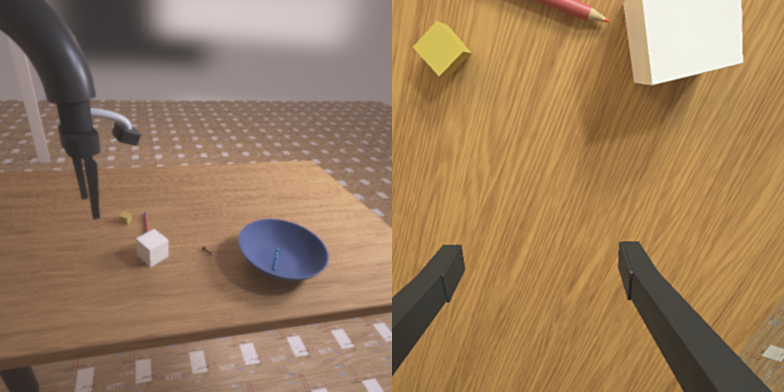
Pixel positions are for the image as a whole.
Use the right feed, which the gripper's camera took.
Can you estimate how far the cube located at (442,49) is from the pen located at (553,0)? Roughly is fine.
7 cm
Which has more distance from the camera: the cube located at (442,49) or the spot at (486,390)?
The spot at (486,390)
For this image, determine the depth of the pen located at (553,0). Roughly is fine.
20 cm
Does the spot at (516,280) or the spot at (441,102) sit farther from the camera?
The spot at (516,280)
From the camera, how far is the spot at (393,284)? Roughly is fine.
26 cm
